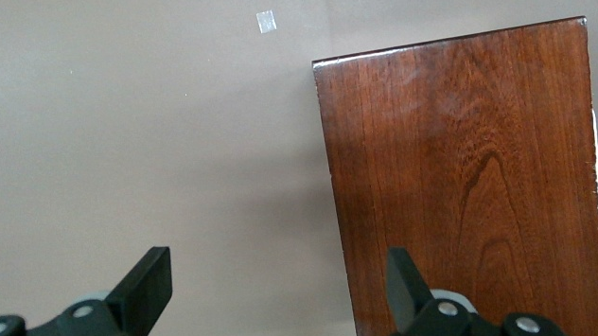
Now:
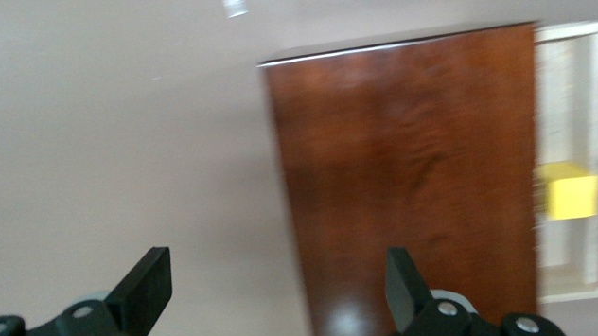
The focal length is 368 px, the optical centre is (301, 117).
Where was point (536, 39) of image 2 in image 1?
[584, 32]
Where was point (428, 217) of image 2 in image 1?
[483, 219]
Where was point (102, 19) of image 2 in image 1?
[134, 37]
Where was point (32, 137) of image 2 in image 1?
[56, 158]
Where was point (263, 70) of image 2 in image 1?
[314, 69]
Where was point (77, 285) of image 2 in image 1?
hidden
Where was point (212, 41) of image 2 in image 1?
[242, 57]
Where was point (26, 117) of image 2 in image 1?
[51, 137]
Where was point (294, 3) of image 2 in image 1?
[324, 18]
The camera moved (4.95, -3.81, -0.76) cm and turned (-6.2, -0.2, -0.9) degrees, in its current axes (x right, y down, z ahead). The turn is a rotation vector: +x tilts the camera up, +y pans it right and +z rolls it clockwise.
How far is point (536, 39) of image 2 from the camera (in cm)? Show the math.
Same point in image 1: (584, 32)
Lens distortion: small
With the camera's turn undone = (584, 32) rotated by (6.2, 0.2, 0.9) degrees = (597, -7)
Parallax in x = 597 - 536 = 61 px
Pixels from centre = 597 - 301 = 296 px
Depth = (focal length · move right - pixels from centre · move ahead) / parallax = (368 · 4.95 - 296 · (-0.76)) / 61 = (1821.6 - (-224.96)) / 61 = 2046.56 / 61 = 33.6 cm
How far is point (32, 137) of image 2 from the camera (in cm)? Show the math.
Same point in image 1: (56, 158)
Lens distortion: small
With the camera's turn undone = (56, 158) rotated by (6.2, 0.2, 0.9) degrees = (59, 114)
Parallax in x = 59 - 32 = 27 px
Pixels from centre = 59 - 301 = -242 px
Depth = (focal length · move right - pixels from centre · move ahead) / parallax = (368 · 4.95 - (-242) · (-0.76)) / 27 = (1821.6 - 183.92) / 27 = 1637.68 / 27 = 60.7 cm
